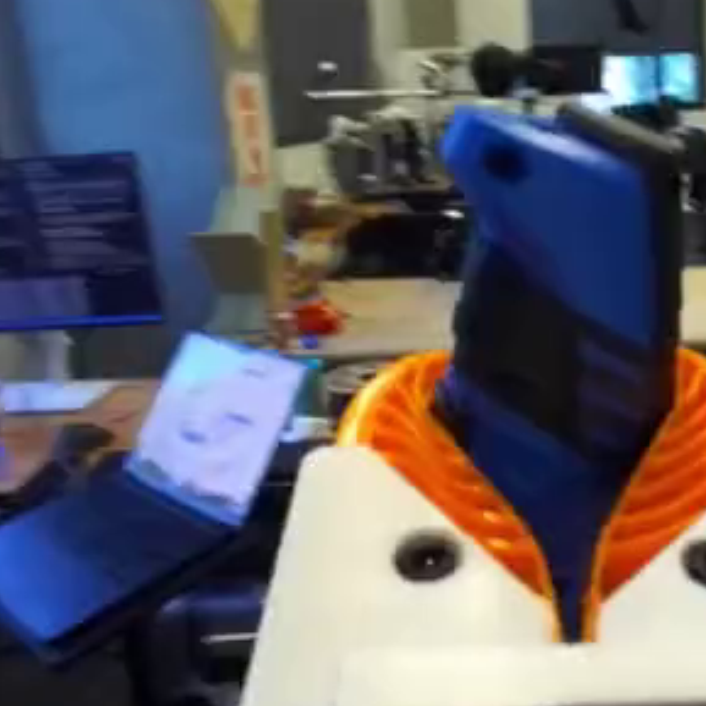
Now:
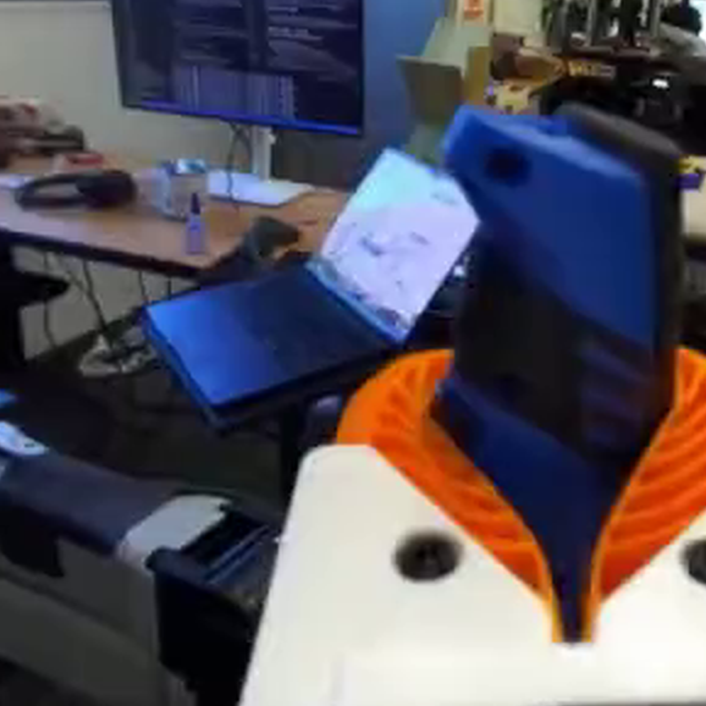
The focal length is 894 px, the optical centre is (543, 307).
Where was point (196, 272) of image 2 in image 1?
[2, 498]
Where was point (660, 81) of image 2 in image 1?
[453, 212]
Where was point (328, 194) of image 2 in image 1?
[136, 386]
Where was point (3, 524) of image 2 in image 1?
out of view
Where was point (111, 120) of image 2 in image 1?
out of view
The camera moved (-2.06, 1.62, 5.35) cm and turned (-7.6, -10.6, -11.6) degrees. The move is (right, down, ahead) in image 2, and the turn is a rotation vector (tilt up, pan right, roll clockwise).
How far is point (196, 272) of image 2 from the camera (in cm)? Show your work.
Same point in image 1: (2, 498)
Lens distortion: small
Without the rotation = (2, 498) rotated by (7.6, 10.6, 11.6) degrees = (199, 281)
Parallax in y = 281 - 272 = 9 px, too small to triangulate
Depth by eye ≈ 159.0 cm
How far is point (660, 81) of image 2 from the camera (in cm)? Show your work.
Same point in image 1: (453, 212)
Lens distortion: small
Without the rotation = (453, 212) rotated by (7.6, 10.6, 11.6) degrees = (652, 90)
Parallax in y = 90 - 81 = 9 px, too small to triangulate
Depth by eye ≈ 377.1 cm
